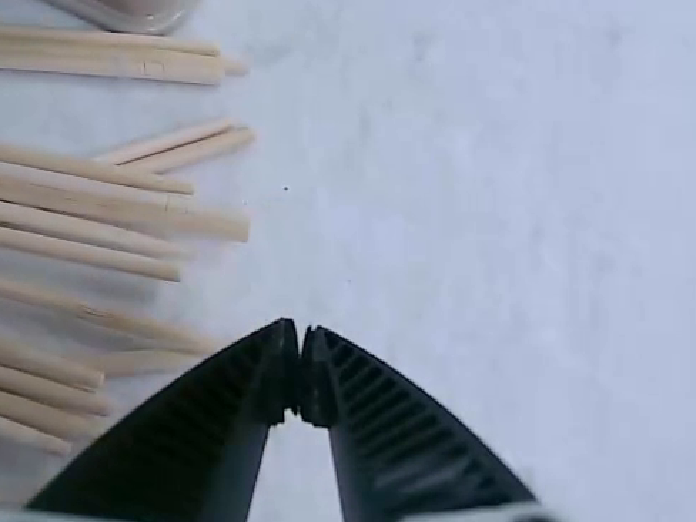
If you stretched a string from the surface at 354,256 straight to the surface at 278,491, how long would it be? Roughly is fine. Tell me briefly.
The distance is about 8 cm.
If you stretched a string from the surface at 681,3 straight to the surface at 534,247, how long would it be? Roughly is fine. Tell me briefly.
The distance is about 17 cm.
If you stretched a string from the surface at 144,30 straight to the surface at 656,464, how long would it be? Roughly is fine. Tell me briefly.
The distance is about 22 cm.
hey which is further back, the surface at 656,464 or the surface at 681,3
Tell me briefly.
It would be the surface at 681,3.
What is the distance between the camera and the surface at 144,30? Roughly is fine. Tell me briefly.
It's about 21 cm away.
